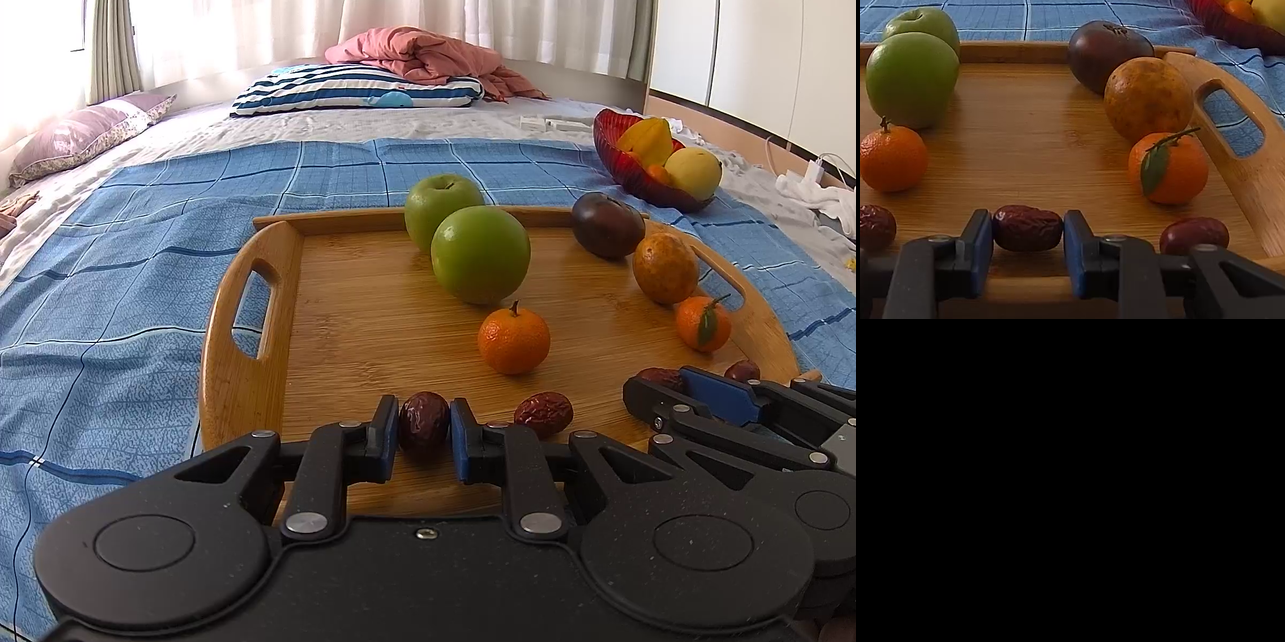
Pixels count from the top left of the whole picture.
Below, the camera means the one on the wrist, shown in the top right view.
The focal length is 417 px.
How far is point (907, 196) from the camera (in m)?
0.203
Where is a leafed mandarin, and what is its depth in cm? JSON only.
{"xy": [1169, 167], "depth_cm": 18.4}
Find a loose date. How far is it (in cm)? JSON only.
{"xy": [867, 227], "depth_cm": 16.1}
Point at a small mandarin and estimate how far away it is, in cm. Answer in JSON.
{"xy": [892, 158], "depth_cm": 19.3}
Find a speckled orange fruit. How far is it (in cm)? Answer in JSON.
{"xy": [1148, 99], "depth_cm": 22.0}
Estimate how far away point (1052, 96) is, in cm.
29.8
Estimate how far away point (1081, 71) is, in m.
0.296
